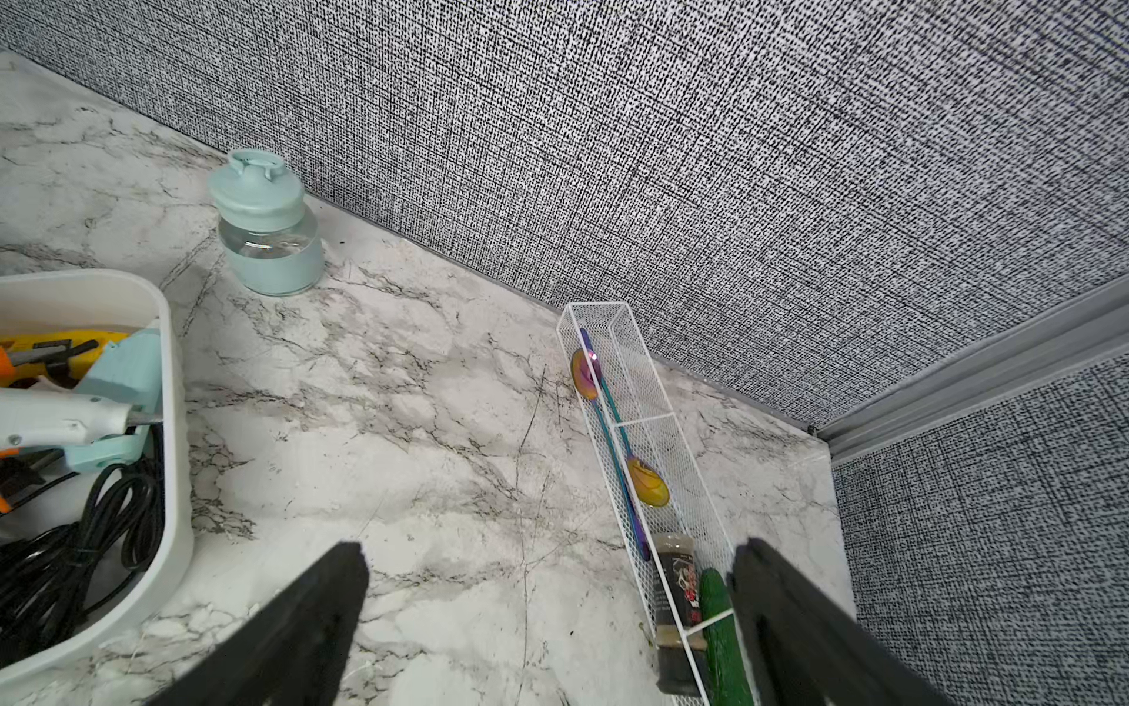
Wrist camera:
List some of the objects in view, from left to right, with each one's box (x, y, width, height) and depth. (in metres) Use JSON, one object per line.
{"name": "light blue plastic object", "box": [64, 328, 98, 144], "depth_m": 0.294}
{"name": "light blue jar", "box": [208, 149, 116, 147], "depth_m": 0.348}
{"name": "white wire basket", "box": [557, 302, 178, 404], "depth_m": 0.469}
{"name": "green cucumber", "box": [700, 569, 56, 137], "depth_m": 0.322}

